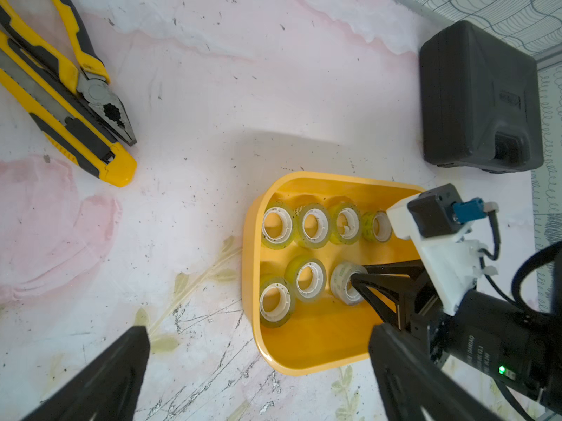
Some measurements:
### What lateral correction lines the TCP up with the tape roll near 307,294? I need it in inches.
Seen from the wrist camera, the tape roll near 307,294 is offset from the fingertips by 2.1 in right.

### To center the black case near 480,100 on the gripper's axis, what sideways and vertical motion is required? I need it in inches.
To line the gripper up with the black case near 480,100 in its own frame, it should move 12.3 in right and 2.4 in up.

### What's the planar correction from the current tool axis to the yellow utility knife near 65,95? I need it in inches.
In the tool frame, pointing the fingers straight at the yellow utility knife near 65,95 calls for a shift of 6.0 in left and 3.0 in up.

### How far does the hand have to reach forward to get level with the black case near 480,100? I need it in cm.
In the pointing direction, the distance still to close between the jaws and the black case near 480,100 is 29.9 cm.

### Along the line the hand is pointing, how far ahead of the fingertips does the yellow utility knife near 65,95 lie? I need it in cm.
Depth-wise, along the approach, the yellow utility knife near 65,95 lies in front of the fingers by 13.9 cm.

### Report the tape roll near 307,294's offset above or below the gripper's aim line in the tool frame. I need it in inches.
In the end effector's frame, the vertical correction needed to align with the tape roll near 307,294 is 4.5 in down.

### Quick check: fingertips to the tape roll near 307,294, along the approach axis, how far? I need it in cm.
Depth-wise, along the approach, the tape roll near 307,294 lies in front of the fingers by 13.0 cm.

